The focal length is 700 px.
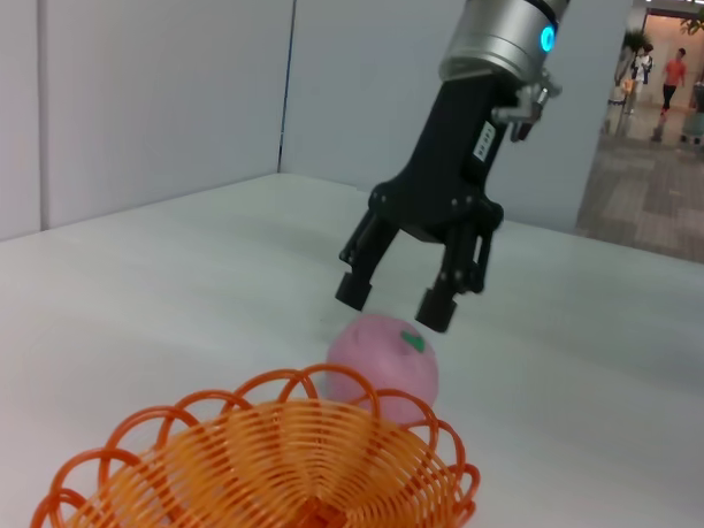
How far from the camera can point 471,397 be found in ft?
1.282

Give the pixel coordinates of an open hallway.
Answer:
(662, 115)

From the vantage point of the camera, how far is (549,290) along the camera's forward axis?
57.5 centimetres

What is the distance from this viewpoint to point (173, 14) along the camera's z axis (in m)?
0.633

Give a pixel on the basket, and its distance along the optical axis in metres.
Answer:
(275, 469), 0.268 metres

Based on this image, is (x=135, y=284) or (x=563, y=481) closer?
(x=563, y=481)

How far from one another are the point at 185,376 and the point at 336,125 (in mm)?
527

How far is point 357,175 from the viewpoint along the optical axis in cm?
85.3

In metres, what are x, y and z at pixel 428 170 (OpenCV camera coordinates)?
(0.038, -0.046, 0.349)

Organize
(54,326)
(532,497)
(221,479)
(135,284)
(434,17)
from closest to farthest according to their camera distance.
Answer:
(221,479), (532,497), (54,326), (135,284), (434,17)

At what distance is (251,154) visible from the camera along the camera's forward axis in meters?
0.808

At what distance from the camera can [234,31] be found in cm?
72.0

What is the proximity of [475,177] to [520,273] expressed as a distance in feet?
0.925

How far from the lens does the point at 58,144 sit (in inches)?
21.67

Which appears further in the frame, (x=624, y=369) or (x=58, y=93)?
(x=58, y=93)

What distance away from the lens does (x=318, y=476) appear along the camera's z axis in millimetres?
270

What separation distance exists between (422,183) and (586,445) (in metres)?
0.157

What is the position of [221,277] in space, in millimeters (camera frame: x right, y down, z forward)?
(-96, 10, 517)

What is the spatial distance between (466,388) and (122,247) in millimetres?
300
